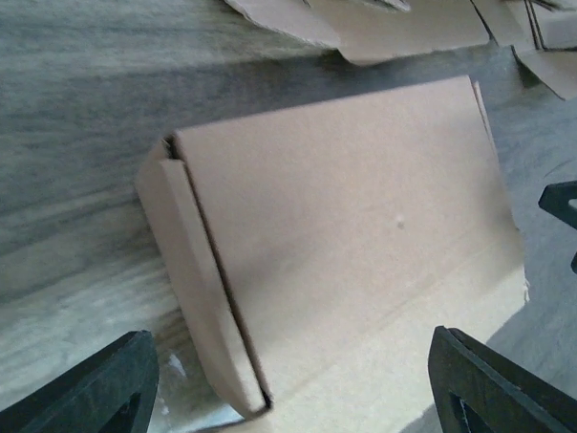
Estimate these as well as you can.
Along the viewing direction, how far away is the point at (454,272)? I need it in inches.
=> 7.0 inches
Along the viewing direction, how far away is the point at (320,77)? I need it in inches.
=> 8.4 inches
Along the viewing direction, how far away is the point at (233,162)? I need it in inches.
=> 4.8 inches
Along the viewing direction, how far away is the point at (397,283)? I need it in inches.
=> 6.1 inches
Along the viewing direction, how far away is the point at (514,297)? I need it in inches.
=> 8.1 inches
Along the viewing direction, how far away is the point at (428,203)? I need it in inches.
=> 6.8 inches
